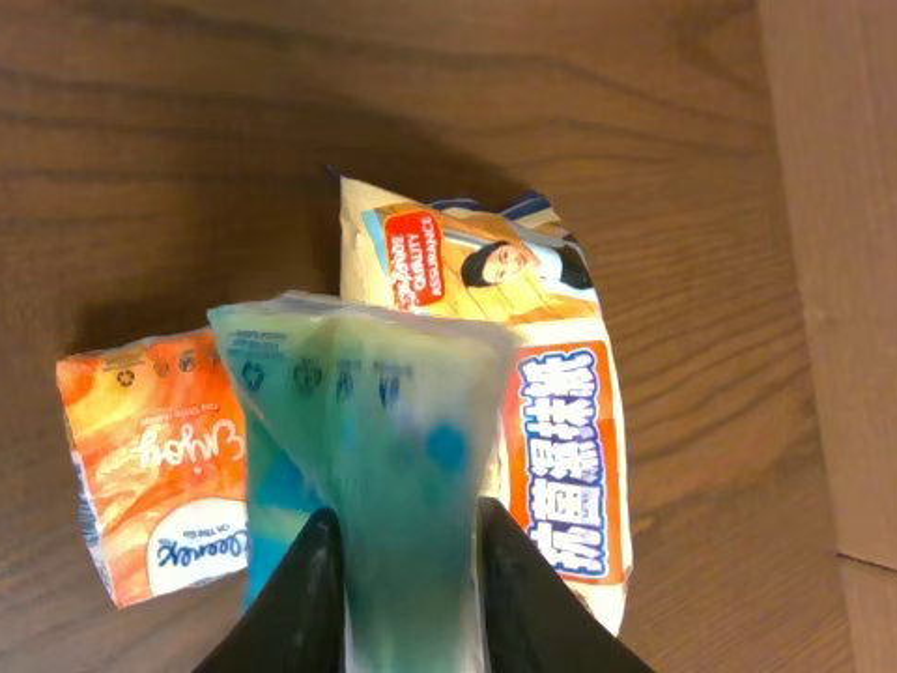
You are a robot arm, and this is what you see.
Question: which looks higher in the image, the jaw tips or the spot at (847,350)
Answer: The spot at (847,350)

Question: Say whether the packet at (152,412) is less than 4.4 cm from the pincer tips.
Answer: Nope

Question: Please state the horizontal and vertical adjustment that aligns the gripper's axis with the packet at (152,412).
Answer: Left by 7.2 cm, down by 2.4 cm

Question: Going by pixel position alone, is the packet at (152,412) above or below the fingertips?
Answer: Above

